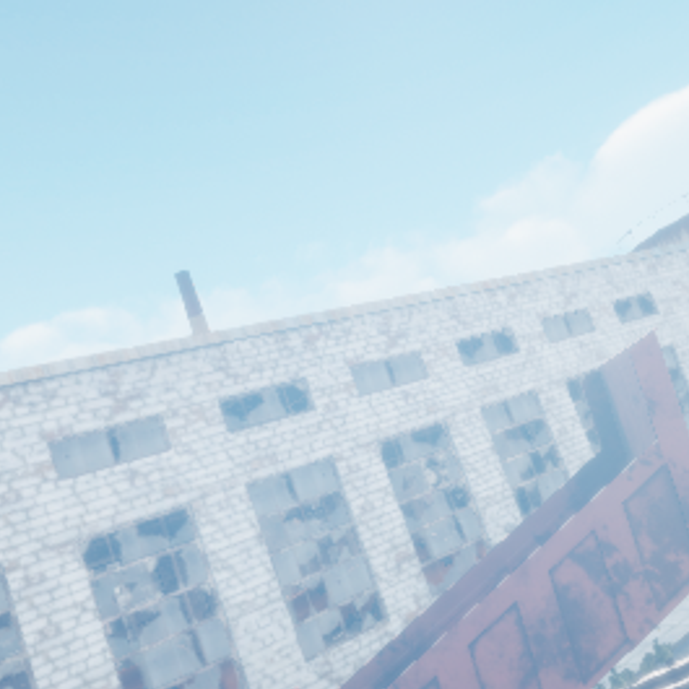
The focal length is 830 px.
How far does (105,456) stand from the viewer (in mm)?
38345

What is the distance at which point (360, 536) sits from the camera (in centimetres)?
2530

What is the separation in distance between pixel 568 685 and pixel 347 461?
17362mm

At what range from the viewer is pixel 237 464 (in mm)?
24285

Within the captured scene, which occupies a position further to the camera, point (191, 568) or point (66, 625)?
point (191, 568)

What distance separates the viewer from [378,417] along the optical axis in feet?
88.2

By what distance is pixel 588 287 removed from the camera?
33812 millimetres

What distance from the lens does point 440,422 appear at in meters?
28.1

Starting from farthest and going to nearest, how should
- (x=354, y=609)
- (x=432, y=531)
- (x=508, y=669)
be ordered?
(x=432, y=531), (x=354, y=609), (x=508, y=669)

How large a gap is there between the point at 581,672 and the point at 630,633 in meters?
0.67

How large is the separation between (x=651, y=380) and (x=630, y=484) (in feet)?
3.95

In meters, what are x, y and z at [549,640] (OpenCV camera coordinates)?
(2.25, 3.20, 8.72)

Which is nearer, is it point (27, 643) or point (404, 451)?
point (27, 643)

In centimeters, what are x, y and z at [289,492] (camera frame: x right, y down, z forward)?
(-241, 764, 4373)

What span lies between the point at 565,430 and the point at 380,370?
11471mm

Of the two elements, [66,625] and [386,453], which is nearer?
[66,625]

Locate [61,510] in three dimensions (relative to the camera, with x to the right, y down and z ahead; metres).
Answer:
(-6.64, 4.08, 21.87)

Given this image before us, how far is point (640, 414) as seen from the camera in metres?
10.5

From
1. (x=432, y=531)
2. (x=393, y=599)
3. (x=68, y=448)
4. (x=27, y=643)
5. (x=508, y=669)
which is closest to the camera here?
(x=508, y=669)

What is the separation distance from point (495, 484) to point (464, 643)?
64.9 ft

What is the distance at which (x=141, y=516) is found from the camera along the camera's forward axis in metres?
22.7

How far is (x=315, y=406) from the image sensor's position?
2600cm

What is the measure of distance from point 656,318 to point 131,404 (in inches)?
900
